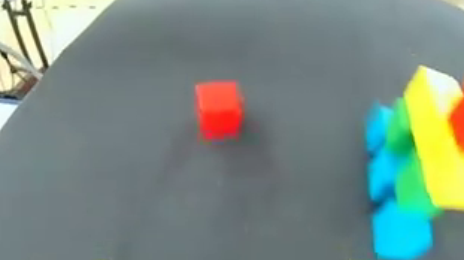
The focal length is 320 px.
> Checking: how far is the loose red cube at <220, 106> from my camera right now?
~22.8 cm
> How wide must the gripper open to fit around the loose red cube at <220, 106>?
~3.4 cm
